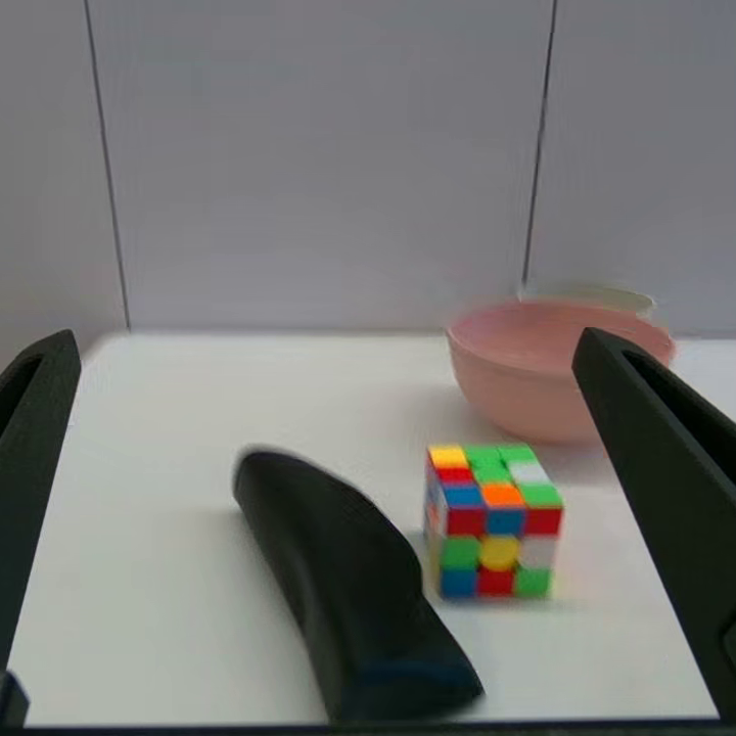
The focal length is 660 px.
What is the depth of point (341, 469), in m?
0.442
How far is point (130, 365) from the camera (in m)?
0.619
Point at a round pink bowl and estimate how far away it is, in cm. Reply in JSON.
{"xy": [514, 338], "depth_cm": 52.1}
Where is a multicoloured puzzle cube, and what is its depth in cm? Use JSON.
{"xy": [492, 494], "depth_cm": 31.1}
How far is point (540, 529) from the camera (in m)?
0.308
